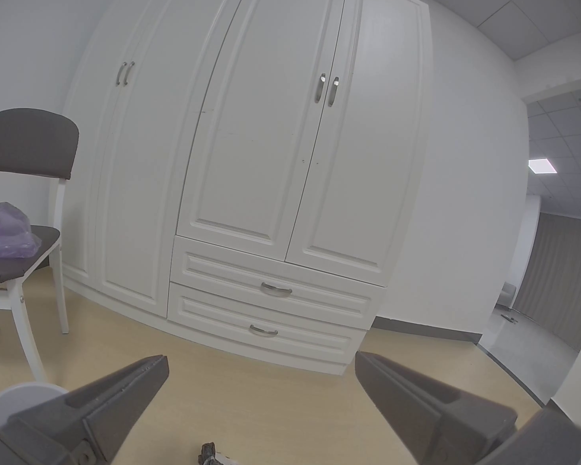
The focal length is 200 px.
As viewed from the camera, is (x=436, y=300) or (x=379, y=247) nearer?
(x=379, y=247)

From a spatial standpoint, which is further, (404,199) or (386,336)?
(386,336)

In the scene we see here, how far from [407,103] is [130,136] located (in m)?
1.018

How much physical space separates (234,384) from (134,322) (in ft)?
1.732

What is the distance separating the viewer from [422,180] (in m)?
1.218

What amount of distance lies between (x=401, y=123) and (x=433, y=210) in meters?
0.858

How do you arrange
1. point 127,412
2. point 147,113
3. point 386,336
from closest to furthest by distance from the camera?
point 127,412
point 147,113
point 386,336

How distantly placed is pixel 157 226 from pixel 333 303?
2.297 feet

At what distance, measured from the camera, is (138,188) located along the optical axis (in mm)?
626

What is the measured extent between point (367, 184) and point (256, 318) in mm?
610

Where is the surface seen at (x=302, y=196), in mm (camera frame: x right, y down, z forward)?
(39, -118, 669)

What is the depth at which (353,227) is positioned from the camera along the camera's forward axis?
690mm

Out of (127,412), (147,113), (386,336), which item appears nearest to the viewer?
(127,412)

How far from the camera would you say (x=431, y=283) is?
1328mm

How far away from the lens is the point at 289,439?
1.401 feet

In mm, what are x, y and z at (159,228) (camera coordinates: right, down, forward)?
(-467, -21, 649)

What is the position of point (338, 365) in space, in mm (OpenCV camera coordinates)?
(222, 554, 765)

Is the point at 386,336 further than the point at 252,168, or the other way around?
the point at 386,336

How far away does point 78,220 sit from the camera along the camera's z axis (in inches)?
24.18

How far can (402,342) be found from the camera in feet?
4.031

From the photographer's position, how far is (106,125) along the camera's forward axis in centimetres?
57.9

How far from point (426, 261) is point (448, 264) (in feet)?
0.707

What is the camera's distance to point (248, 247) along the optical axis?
0.675 m
